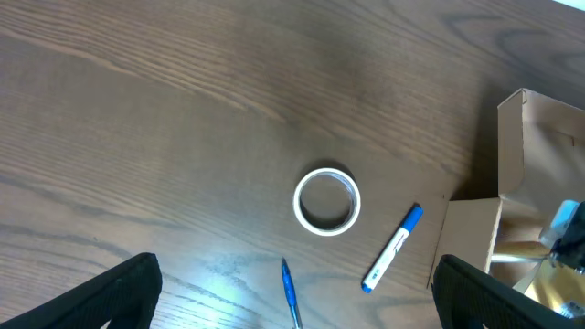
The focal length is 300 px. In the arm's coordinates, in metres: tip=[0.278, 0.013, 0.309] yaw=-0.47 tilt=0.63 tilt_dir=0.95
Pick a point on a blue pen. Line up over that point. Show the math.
Blue pen: pixel (393, 247)
Spot straight below the gripper: (268, 227)
Gap right in the image ≈ 0.172 m
Gap up in the image ≈ -0.026 m
Image right, in the arm's axes = (cos(yaw), sin(yaw)) = (cos(-0.47), sin(-0.47)) = (0.892, -0.453)
Image up, in the arm's axes = (-sin(yaw), cos(yaw)) = (0.453, 0.892)
Move = gap right · image right + gap up · image up = 0.172 · (0.892, -0.453) + (-0.026) · (0.453, 0.892) = (0.142, -0.101) m
New position = tip + move = (0.278, 0.013) + (0.142, -0.101) = (0.420, -0.088) m
Distance to move = √(0.142² + (-0.101)²) = 0.174 m
Already lined up (within 0.02 m)? 0.174 ≥ 0.02, so no
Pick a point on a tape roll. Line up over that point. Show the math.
Tape roll: pixel (325, 172)
Spot straight below the gripper: (268, 227)
Gap right in the image ≈ 0.078 m
Gap up in the image ≈ 0.077 m
Image right, in the arm's axes = (cos(yaw), sin(yaw)) = (cos(-0.47), sin(-0.47)) = (0.892, -0.453)
Image up, in the arm's axes = (-sin(yaw), cos(yaw)) = (0.453, 0.892)
Move = gap right · image right + gap up · image up = 0.078 · (0.892, -0.453) + 0.077 · (0.453, 0.892) = (0.104, 0.033) m
New position = tip + move = (0.278, 0.013) + (0.104, 0.033) = (0.382, 0.046) m
Distance to move = √(0.104² + 0.033²) = 0.109 m
Already lined up (within 0.02 m)? 0.109 ≥ 0.02, so no
